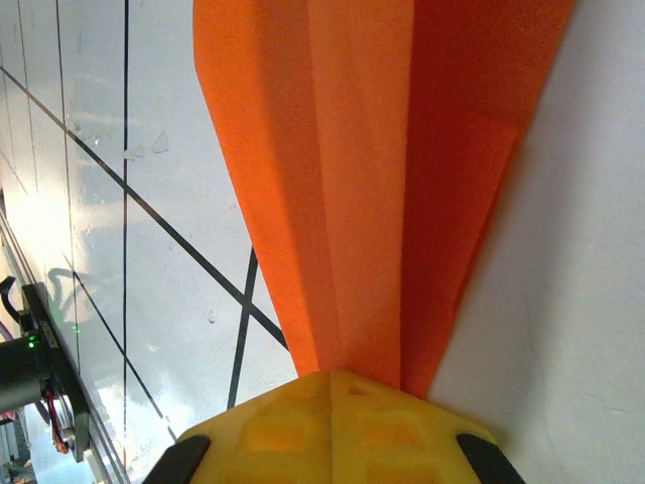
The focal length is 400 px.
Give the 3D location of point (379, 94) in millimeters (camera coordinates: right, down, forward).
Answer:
(10, -27, 72)

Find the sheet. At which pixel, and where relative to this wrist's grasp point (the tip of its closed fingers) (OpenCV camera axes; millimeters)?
[373,182], offset (8, -47, -17)

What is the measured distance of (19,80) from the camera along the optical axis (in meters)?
0.312

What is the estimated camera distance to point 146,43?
0.465ft

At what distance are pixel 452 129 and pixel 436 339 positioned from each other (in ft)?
0.122

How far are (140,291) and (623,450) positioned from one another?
182mm

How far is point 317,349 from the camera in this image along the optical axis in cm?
9.7

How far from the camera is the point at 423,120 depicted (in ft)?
0.219

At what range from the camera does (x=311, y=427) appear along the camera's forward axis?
0.219 ft

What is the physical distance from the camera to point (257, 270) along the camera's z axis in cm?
11.3

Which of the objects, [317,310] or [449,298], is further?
[317,310]

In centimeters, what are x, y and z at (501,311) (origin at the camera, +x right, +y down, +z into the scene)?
(2.9, 1.1, 6.5)

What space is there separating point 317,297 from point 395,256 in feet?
0.086

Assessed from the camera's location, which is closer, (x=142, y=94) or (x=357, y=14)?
(x=357, y=14)

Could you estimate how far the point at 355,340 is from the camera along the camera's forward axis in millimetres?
87

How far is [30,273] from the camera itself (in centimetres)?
43.4

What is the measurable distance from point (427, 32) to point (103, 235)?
0.205 m

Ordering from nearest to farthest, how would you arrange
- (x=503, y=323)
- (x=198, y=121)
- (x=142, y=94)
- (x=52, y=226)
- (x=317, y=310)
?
1. (x=503, y=323)
2. (x=317, y=310)
3. (x=198, y=121)
4. (x=142, y=94)
5. (x=52, y=226)
